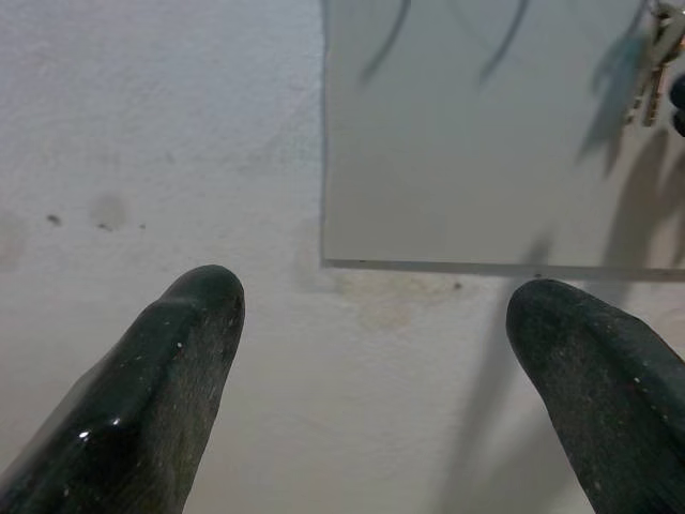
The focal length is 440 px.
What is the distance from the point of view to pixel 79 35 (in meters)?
0.248

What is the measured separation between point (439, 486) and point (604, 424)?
1.108ft

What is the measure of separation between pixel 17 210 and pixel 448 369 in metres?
0.317

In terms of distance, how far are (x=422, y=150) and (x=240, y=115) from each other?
111 millimetres

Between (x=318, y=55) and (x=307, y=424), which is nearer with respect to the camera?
(x=318, y=55)

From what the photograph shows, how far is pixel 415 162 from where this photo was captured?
26.5cm

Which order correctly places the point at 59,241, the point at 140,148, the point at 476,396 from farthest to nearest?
the point at 476,396, the point at 59,241, the point at 140,148

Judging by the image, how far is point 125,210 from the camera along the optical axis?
0.286m

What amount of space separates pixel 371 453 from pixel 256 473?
0.332 feet

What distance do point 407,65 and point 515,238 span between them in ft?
0.411

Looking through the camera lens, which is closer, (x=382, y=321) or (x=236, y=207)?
(x=236, y=207)

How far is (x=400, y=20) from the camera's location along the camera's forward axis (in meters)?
0.238

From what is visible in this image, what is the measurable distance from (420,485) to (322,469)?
8.2 centimetres

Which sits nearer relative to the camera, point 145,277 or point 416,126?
point 416,126

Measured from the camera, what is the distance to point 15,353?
1.094 ft

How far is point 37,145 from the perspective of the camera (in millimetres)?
272

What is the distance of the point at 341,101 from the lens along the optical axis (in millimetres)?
255

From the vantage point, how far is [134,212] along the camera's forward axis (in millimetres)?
287

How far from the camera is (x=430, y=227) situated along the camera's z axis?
0.280 metres

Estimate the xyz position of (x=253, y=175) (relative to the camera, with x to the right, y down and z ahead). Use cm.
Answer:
(-5.9, -5.0, 27.4)

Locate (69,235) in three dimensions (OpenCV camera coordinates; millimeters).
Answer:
(-189, -14, 295)

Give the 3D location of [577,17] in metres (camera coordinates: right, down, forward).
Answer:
(0.123, -0.128, 0.234)

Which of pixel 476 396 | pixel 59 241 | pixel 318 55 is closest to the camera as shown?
pixel 318 55
